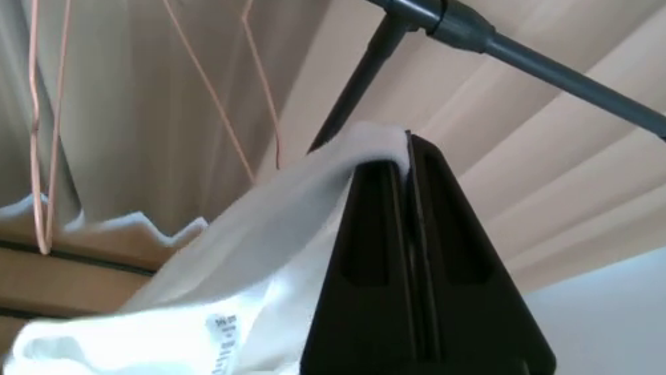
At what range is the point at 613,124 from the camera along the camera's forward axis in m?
0.674

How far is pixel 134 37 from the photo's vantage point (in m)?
0.679

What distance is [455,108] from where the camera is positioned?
68.5 cm

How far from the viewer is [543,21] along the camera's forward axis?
1.702 ft

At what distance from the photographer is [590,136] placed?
2.309 feet

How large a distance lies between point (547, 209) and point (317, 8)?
706 mm

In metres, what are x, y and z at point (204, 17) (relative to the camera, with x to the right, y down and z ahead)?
(-0.183, -0.242, 0.616)

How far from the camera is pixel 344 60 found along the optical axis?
63.9 cm

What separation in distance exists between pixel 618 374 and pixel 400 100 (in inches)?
36.22

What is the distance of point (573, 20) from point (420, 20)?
1.138 feet

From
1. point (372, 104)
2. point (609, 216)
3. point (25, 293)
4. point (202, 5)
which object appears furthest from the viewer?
point (25, 293)

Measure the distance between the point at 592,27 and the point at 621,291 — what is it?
845 mm

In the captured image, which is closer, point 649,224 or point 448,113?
point 448,113

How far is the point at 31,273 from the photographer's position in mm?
1187

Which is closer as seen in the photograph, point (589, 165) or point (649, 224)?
point (589, 165)

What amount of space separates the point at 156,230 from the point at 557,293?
4.037 feet

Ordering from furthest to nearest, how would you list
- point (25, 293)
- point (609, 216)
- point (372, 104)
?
point (25, 293), point (609, 216), point (372, 104)

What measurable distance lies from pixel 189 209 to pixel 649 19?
1.102 metres

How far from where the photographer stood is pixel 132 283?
1.256 metres

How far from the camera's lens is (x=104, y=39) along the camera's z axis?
2.259ft

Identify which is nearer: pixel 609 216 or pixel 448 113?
pixel 448 113

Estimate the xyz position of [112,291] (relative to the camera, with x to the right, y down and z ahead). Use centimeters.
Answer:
(-59.8, 28.3, 123.0)

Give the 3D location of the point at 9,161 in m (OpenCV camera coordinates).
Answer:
(-0.766, -0.063, 1.072)
